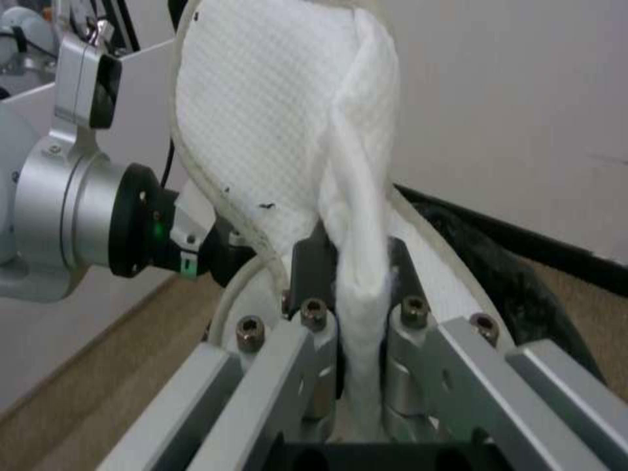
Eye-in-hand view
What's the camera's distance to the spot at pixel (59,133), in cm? 22.0 cm
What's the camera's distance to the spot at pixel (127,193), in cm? 22.8 cm
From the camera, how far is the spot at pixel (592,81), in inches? 20.8 in
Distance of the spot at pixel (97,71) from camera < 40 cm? Yes
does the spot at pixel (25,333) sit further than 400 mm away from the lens Yes
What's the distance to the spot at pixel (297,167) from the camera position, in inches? 4.8 in
